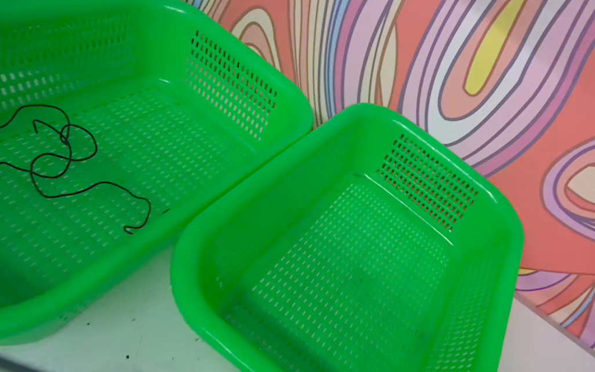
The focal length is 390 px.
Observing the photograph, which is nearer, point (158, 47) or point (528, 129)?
point (528, 129)

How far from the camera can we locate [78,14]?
459mm

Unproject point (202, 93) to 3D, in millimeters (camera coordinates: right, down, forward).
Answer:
(-118, -112, 548)

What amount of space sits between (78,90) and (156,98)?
81mm

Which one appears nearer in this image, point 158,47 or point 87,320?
point 87,320

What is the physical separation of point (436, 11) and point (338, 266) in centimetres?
30.6

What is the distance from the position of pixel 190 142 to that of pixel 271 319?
0.761 feet

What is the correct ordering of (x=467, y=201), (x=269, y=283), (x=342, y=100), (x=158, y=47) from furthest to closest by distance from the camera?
(x=342, y=100) → (x=158, y=47) → (x=467, y=201) → (x=269, y=283)

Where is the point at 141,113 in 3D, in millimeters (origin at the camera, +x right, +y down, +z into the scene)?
(-179, -80, 515)

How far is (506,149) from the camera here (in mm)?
468

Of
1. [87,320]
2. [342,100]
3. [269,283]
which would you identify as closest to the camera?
[87,320]

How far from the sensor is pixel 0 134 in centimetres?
43.8

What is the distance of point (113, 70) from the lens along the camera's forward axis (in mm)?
520

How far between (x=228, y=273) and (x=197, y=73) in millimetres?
275

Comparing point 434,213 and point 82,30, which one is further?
point 434,213

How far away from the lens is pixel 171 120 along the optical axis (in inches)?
20.56

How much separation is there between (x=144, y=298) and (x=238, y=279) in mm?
81

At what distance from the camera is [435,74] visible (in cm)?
48.2

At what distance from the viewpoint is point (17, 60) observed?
0.43 m

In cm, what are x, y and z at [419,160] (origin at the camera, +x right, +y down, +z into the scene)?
(16.9, -3.3, 51.8)

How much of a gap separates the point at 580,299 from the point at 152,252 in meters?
0.55

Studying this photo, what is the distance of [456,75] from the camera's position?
469 millimetres

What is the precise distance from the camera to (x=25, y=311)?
25.2 centimetres
